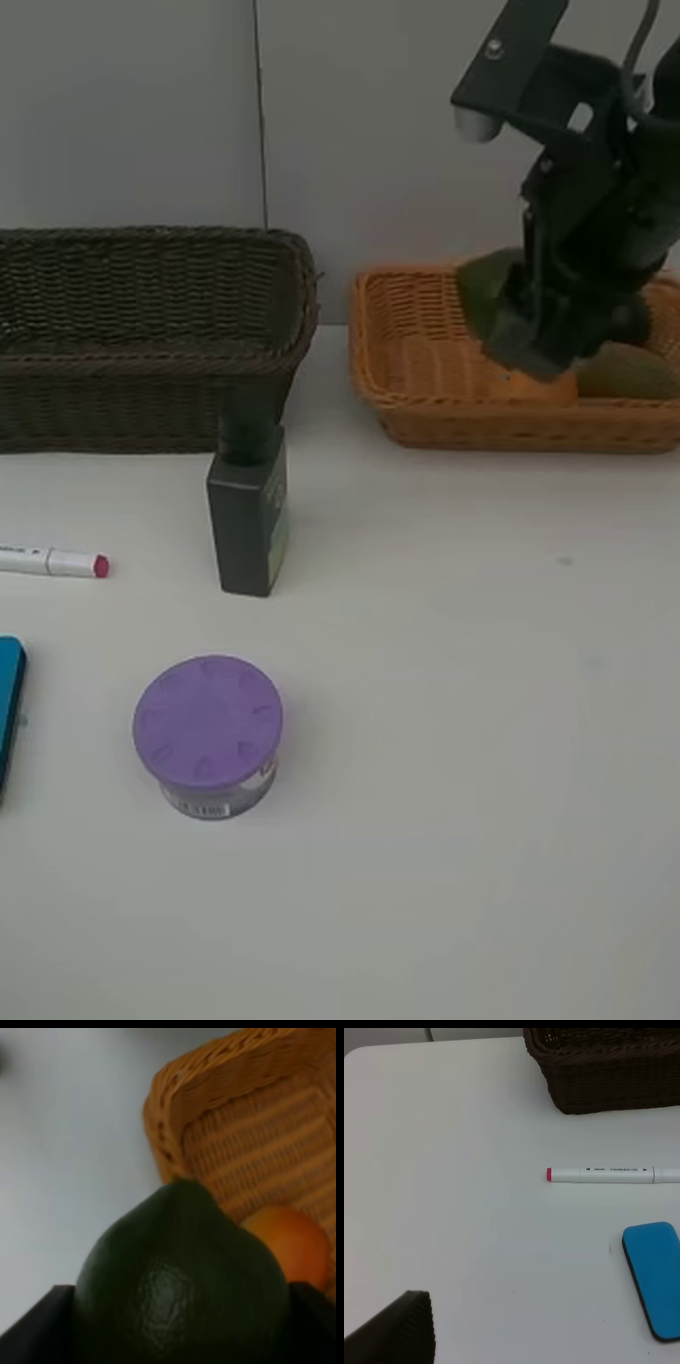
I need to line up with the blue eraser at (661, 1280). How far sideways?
9.0 centimetres right.
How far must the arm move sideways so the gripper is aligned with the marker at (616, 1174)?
6.4 centimetres right.
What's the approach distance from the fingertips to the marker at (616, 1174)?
32.1 centimetres.
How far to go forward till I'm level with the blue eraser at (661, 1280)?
21.0 centimetres.
